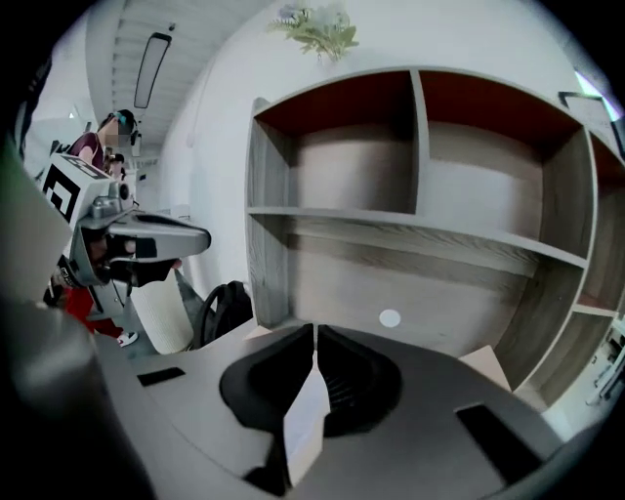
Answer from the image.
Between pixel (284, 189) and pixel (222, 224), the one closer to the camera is pixel (284, 189).
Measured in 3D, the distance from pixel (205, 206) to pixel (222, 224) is 10 inches.
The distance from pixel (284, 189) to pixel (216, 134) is 28 inches.
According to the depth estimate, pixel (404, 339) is 12 inches from the camera.
